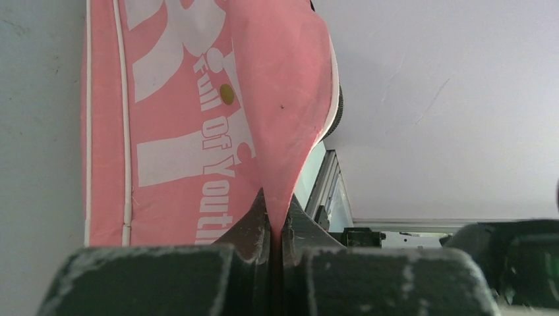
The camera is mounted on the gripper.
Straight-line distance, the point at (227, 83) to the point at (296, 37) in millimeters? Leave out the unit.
75
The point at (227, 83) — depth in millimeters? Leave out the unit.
189
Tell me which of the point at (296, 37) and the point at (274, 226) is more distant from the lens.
point at (296, 37)
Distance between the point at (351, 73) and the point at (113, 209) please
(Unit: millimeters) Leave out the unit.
620
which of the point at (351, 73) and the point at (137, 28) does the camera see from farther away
point at (351, 73)
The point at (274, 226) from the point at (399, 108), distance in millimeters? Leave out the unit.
702
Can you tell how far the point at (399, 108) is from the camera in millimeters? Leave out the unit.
710
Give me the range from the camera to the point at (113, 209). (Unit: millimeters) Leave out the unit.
206
